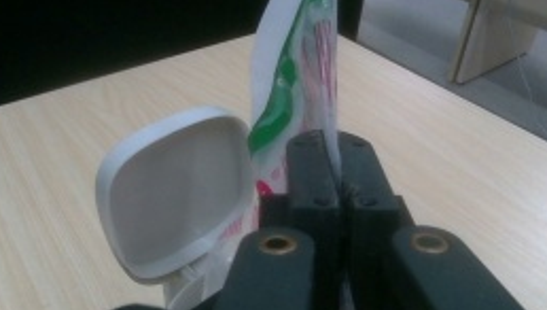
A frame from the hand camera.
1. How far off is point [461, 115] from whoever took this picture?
About 53.5 centimetres.
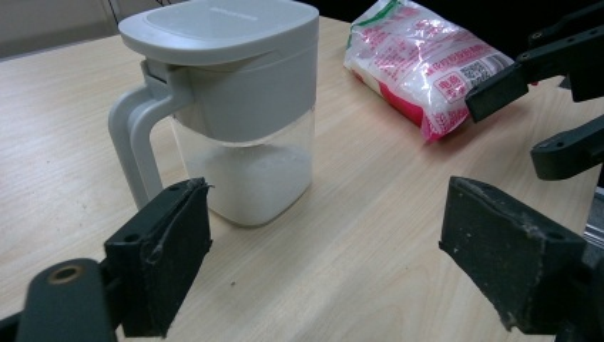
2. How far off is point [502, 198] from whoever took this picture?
About 7.8 centimetres.
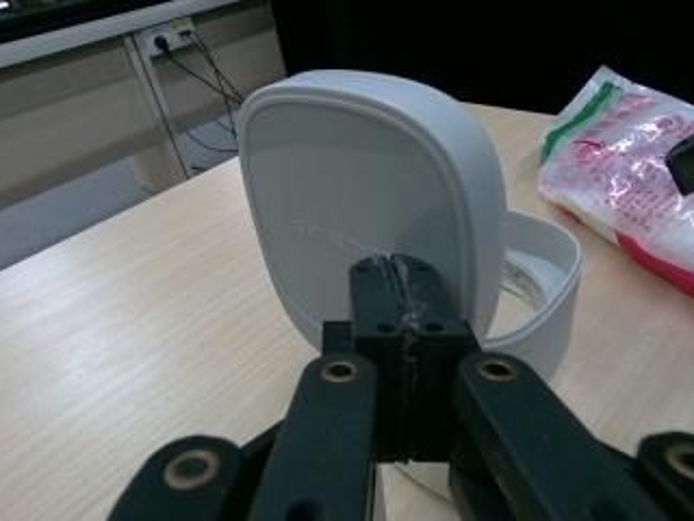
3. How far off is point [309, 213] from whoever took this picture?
About 12.9 centimetres.
